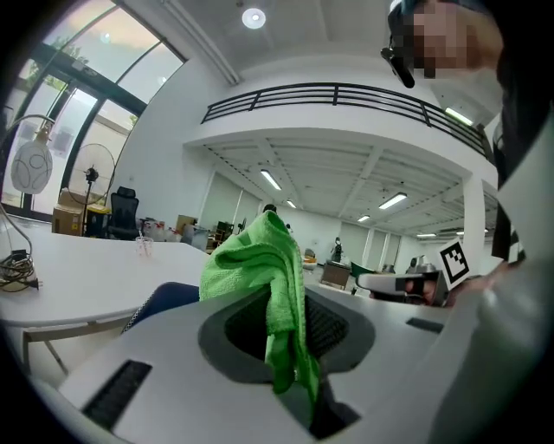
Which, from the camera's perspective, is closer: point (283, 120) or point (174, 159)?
point (283, 120)

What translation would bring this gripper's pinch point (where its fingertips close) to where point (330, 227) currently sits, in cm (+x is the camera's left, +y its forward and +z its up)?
(-211.2, 512.6, -18.6)

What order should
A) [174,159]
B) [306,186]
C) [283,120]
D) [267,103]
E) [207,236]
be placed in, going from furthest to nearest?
[306,186] > [207,236] > [174,159] > [267,103] > [283,120]

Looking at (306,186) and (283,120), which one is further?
(306,186)

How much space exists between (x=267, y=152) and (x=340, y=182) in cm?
204.4

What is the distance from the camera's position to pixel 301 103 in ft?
5.71

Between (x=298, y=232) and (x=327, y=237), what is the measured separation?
124.9 cm

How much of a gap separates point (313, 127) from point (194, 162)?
120.50 inches

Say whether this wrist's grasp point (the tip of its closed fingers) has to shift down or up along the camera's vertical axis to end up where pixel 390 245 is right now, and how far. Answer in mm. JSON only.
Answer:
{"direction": "down", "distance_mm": 1025}

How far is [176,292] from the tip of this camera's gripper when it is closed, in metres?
0.38

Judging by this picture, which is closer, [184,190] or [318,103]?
[318,103]

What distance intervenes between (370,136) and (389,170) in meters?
1.25

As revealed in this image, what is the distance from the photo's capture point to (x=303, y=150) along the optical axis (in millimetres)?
2349

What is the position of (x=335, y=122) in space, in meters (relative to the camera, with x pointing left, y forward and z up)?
(-0.712, 1.354, 1.261)

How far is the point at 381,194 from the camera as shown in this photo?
3020 millimetres

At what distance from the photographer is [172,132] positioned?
213.4 centimetres

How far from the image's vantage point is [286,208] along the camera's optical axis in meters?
6.03

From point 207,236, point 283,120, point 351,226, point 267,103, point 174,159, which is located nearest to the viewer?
point 283,120

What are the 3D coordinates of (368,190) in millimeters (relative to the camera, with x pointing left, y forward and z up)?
(-2407, 3096, 854)

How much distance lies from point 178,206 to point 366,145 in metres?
4.13

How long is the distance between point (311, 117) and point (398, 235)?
6.23 metres

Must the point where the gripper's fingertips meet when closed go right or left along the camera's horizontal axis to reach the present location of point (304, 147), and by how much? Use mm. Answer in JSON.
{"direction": "right", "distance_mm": 464}

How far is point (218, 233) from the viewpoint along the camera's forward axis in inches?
158.57

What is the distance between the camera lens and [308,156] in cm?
251.2

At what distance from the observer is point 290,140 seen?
216.1 cm

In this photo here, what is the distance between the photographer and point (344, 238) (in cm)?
530.1

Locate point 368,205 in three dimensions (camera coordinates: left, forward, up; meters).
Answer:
(-3.174, 4.133, 0.569)
